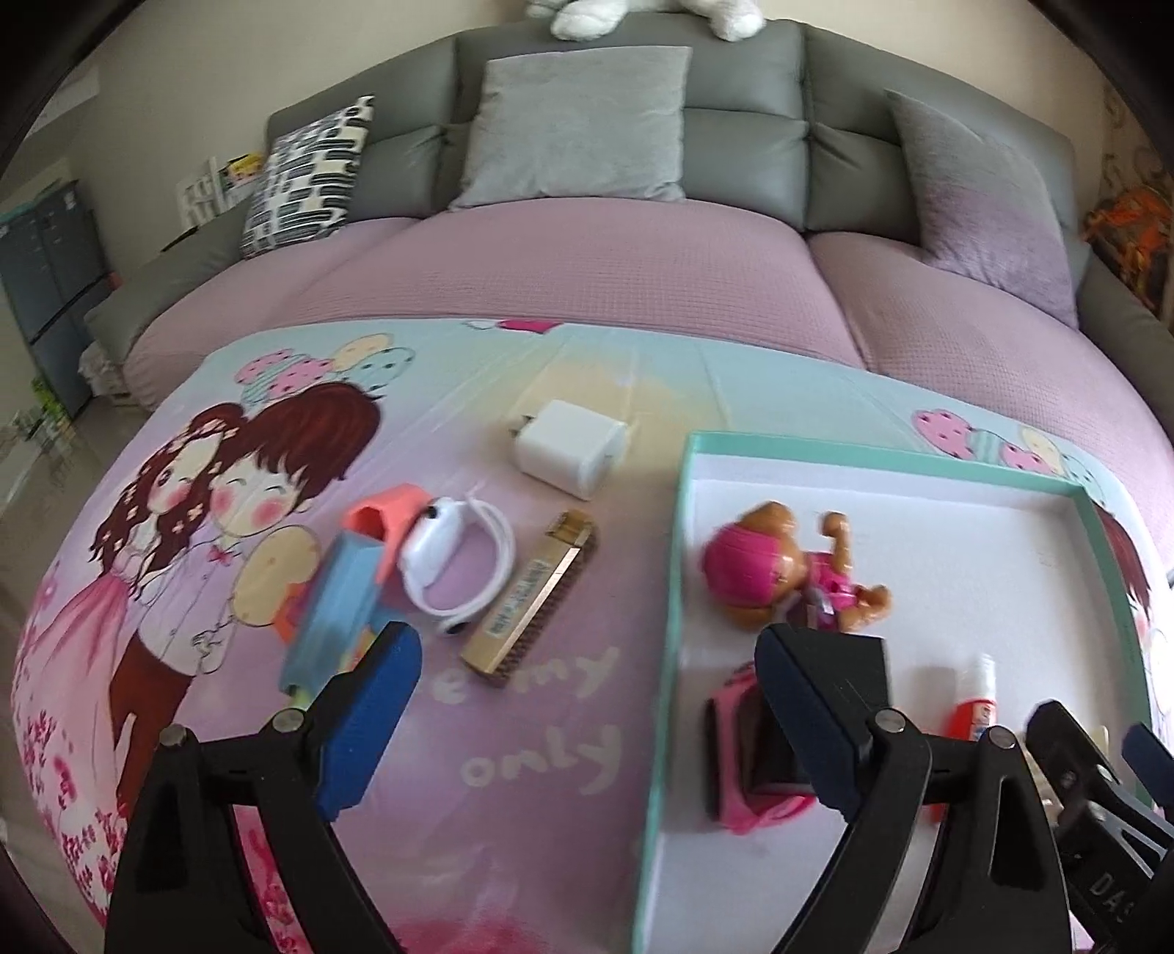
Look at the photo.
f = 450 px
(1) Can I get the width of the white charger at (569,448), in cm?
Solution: Just about 5.1 cm.
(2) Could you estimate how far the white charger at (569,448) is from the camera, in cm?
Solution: Around 21.7 cm.
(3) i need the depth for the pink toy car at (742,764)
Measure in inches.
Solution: 4.8 in.
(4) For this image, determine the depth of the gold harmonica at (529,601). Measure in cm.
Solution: It's roughly 17.3 cm from the lens.
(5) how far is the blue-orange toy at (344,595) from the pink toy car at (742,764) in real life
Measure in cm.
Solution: ~14.6 cm
